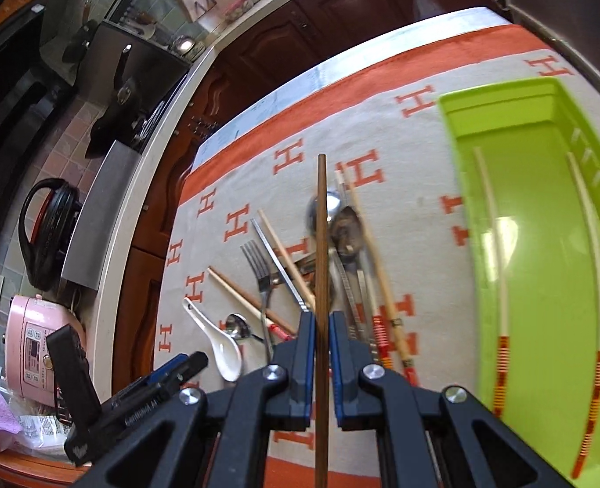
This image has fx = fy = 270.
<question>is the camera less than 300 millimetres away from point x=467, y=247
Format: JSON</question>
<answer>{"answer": true}</answer>
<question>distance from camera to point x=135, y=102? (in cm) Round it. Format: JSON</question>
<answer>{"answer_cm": 67}</answer>
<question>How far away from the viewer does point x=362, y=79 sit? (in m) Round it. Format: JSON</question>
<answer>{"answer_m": 0.31}</answer>
